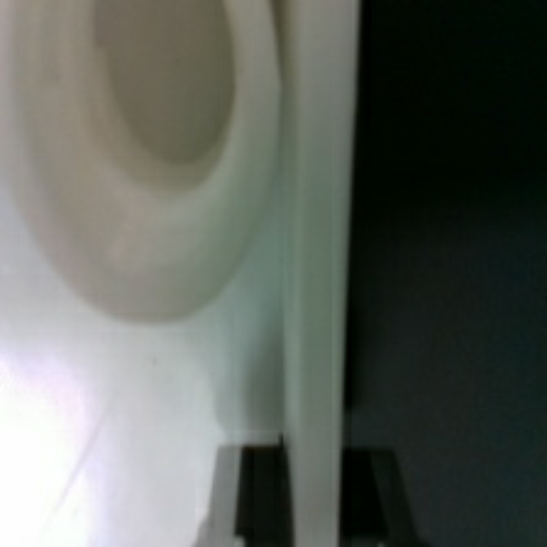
Prompt: Could you estimate how far point (203, 67) is from the camera in m?
Response: ~0.073 m

Prompt: Please estimate how far point (15, 418) lies from point (203, 67). Give it in m.
Response: ~0.053 m

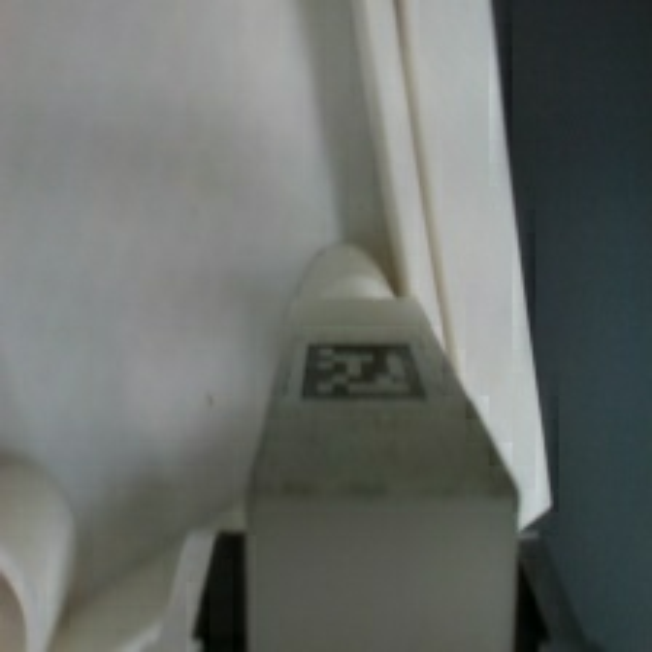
Prompt: Could you estimate how far point (231, 120) is from the camera in m?
Response: ~0.136 m

Prompt: Please estimate how far point (146, 48) lies from point (266, 324). Give it in m.
Response: ~0.057 m

